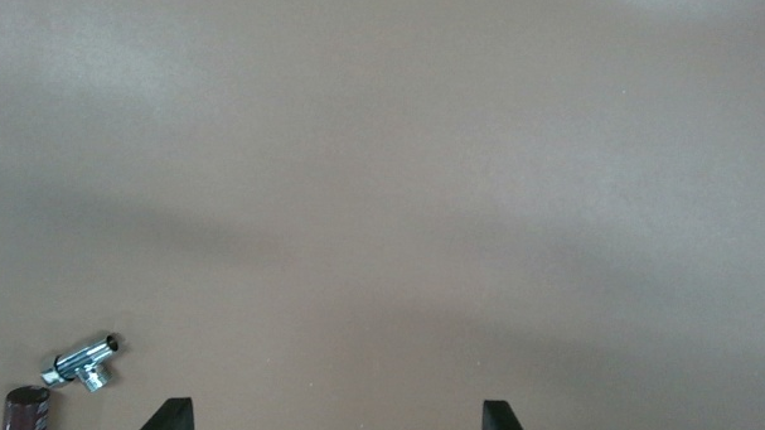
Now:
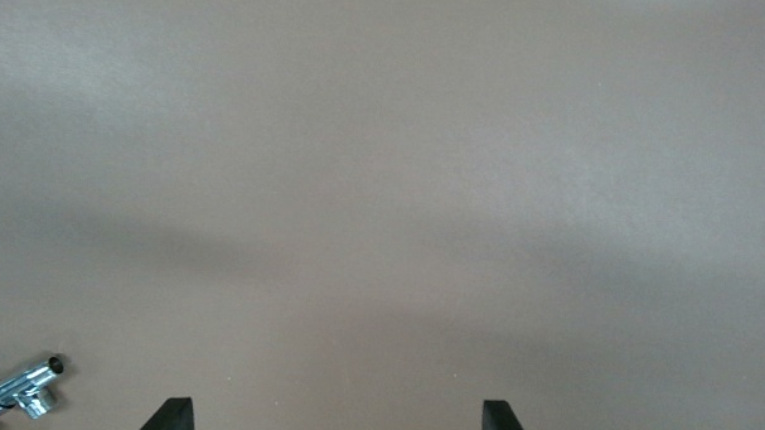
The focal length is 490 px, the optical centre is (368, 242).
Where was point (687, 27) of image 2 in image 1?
[709, 38]
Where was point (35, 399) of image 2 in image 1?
[93, 373]
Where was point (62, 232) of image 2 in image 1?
[120, 221]
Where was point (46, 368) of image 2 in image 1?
[103, 345]
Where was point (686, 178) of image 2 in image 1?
[704, 182]
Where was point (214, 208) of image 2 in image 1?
[259, 202]
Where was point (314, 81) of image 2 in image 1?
[355, 85]
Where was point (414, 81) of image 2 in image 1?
[447, 87]
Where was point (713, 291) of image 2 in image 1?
[728, 291]
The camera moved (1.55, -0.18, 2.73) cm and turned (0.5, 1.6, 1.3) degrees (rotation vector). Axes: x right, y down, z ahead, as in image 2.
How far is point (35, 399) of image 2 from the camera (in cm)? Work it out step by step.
Same point in image 1: (93, 373)
Lens distortion: small
Without the rotation = (93, 373) rotated by (-0.5, -1.6, -1.3) degrees = (77, 386)
Disparity in x = 77 - 35 = 42 px
Pixels from centre = 77 - 368 = -291 px
Depth = (focal length · move right - pixels from centre · move ahead) / disparity = (490 · 1.55 - (-291) · 2.73) / 42 = (759.5 - (-794.43)) / 42 = 1553.93 / 42 = 37.0 cm
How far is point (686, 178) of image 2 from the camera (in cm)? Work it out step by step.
Same point in image 1: (704, 182)
Lens distortion: small
Without the rotation = (704, 182) rotated by (-0.5, -1.6, -1.3) degrees = (683, 180)
Disparity in x = 683 - 686 = -3 px, too small to triangulate
Estimated depth ≈ 38.7 cm
